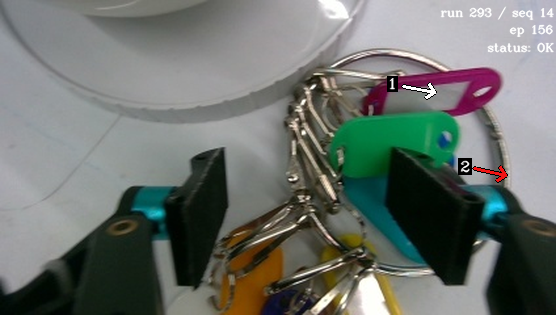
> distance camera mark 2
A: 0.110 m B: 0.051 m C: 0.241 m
A
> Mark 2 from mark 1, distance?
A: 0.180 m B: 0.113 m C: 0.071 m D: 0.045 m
D
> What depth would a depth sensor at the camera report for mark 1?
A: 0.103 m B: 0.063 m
A
